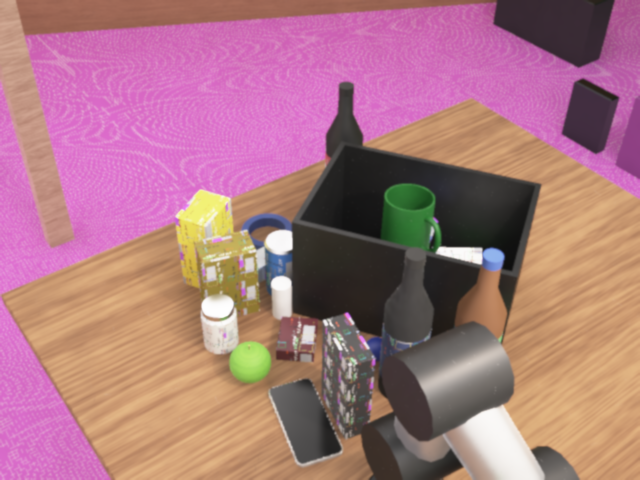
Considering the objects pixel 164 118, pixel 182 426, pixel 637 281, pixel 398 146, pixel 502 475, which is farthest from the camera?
pixel 164 118

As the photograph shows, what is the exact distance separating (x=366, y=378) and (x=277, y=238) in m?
0.37

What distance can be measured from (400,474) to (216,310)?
0.48m

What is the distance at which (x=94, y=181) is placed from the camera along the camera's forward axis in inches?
117.56

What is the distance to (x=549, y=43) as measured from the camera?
3.76 meters

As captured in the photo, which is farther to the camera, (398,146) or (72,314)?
(398,146)

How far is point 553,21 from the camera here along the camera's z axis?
12.105 feet

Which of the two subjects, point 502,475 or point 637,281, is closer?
point 502,475

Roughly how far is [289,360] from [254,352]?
9.2cm

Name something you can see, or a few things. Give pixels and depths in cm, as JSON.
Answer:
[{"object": "cylinder", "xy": [281, 297], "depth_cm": 144.4}, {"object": "phone", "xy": [305, 422], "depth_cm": 130.0}]

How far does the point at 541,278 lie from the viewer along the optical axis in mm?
1574

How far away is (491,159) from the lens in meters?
1.88

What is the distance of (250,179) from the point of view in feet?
9.86

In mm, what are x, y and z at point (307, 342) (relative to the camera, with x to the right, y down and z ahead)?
(-22, 179, 1406)

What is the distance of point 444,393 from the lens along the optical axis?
34.58 inches

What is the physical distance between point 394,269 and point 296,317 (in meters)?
0.22

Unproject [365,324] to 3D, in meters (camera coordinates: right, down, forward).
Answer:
(0.082, 0.152, 1.446)

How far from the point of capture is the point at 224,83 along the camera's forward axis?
3538mm
